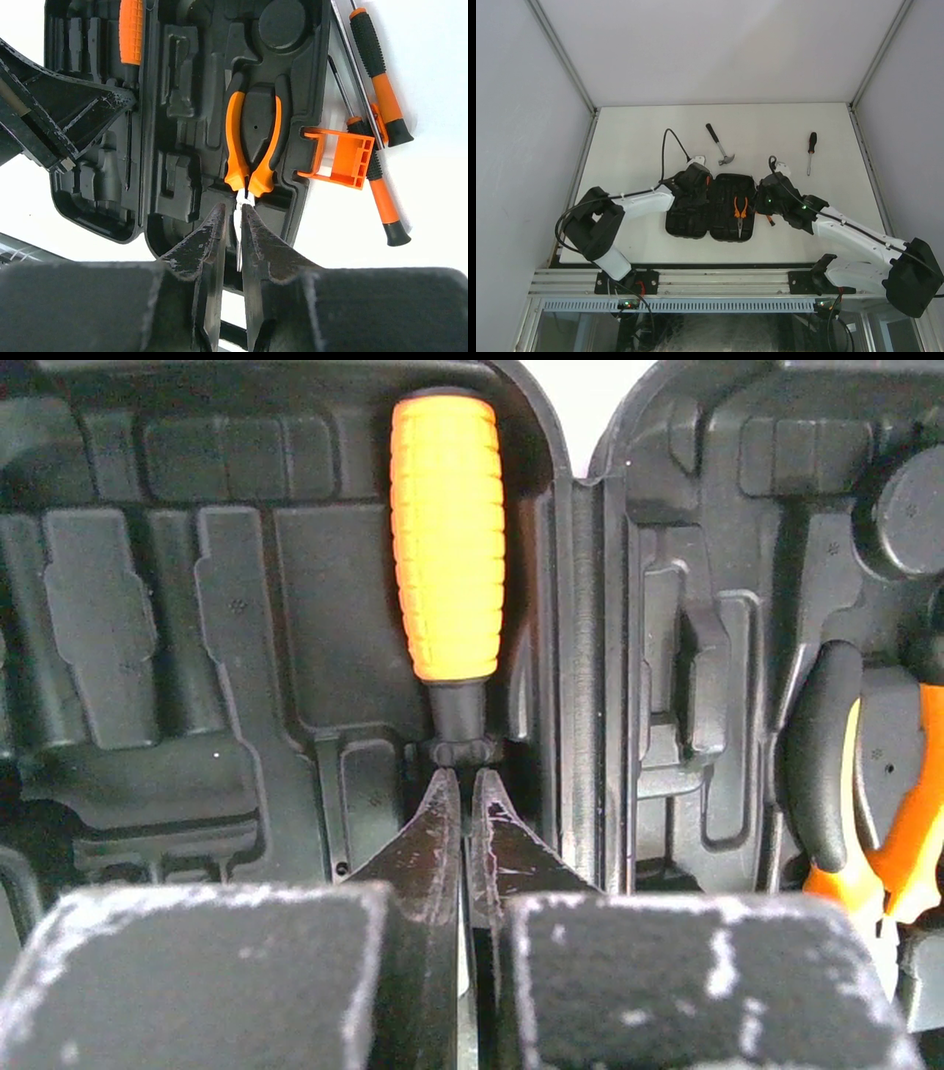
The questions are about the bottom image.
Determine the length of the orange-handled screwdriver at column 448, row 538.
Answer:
7.6 cm
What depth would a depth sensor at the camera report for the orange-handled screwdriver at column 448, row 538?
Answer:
11.6 cm
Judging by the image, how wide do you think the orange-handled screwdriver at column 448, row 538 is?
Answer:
2.3 cm
